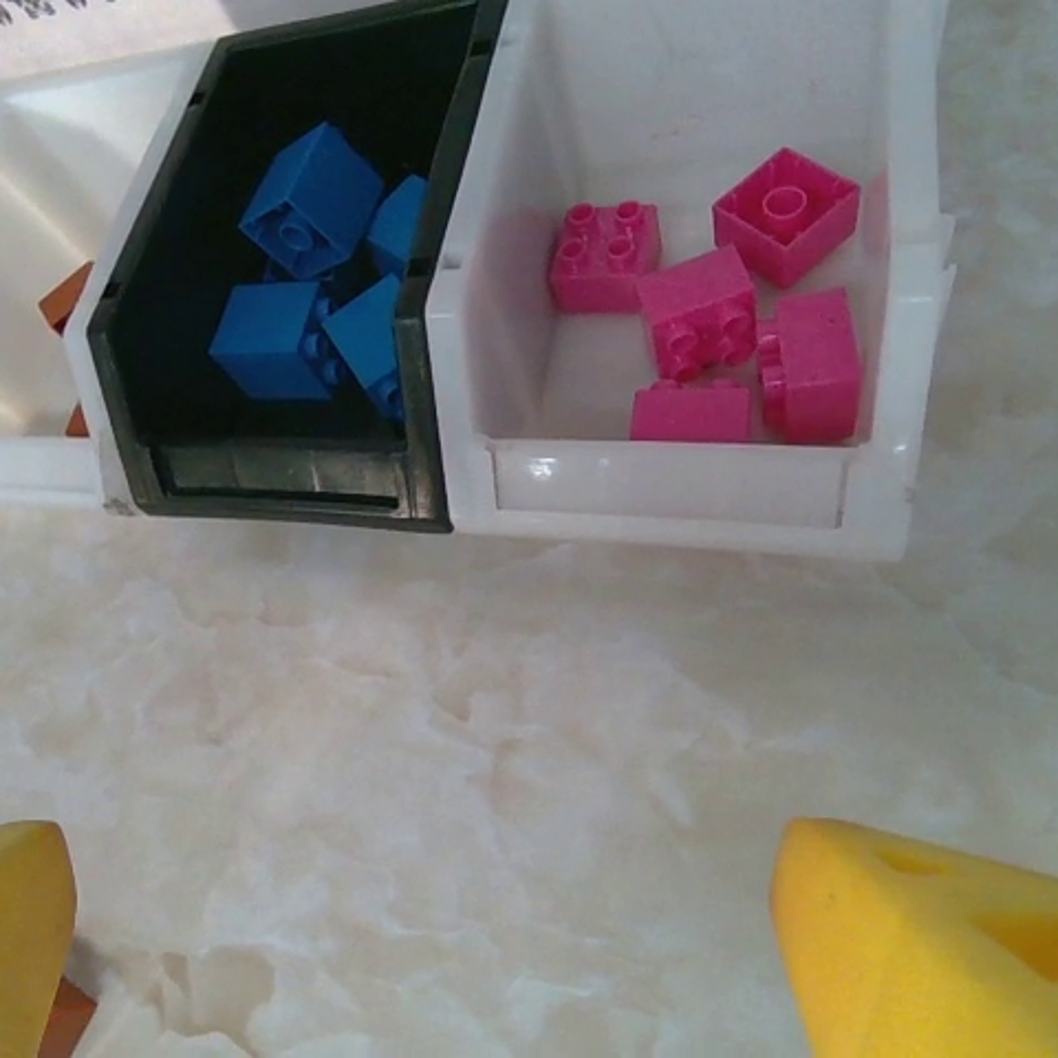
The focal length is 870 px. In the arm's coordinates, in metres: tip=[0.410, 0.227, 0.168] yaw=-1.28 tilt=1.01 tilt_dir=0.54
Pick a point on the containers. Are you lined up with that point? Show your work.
Containers: at (684, 472)
Spot straight below the gripper: (646, 954)
Offset right in the picture ≈ 0.031 m
Offset up in the picture ≈ 0.111 m
Picture right, in the arm's axes = (cos(yaw), sin(yaw)) = (cos(-1.28), sin(-1.28)) = (0.287, -0.958)
Picture up, in the arm's axes = (-sin(yaw), cos(yaw)) = (0.958, 0.287)
Move = offset right · picture right + offset up · picture up = 0.031 · (0.287, -0.958) + 0.111 · (0.958, 0.287) = (0.115, 0.002) m
Goal = tip + move = (0.410, 0.227) + (0.115, 0.002) = (0.525, 0.229) m
Distance to move = √(0.115² + 0.002²) = 0.115 m
Lined up (within 0.02 m)? 0.115 ≥ 0.02, so no
